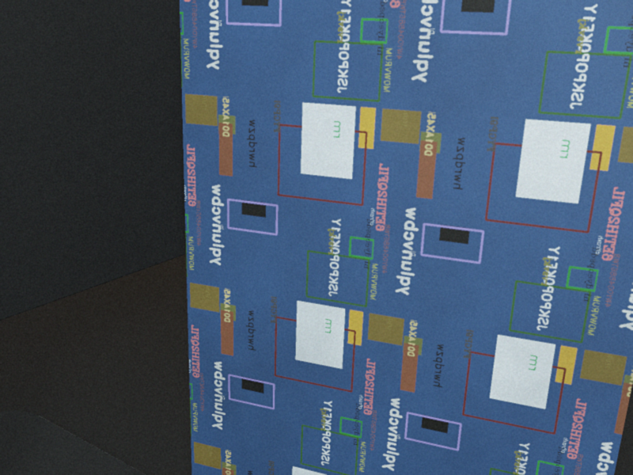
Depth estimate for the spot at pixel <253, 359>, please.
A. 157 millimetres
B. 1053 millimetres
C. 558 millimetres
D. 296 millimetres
D
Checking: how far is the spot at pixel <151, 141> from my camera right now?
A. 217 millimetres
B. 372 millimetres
B
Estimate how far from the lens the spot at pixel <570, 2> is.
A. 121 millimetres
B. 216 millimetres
B
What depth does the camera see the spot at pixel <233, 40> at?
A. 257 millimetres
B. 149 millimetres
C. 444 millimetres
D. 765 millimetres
A
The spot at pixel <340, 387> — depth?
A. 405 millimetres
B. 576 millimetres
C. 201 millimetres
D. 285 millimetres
D
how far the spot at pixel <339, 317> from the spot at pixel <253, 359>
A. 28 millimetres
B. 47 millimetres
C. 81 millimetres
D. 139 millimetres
B
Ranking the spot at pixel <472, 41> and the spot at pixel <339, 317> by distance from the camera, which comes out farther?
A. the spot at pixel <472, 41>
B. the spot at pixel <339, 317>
B
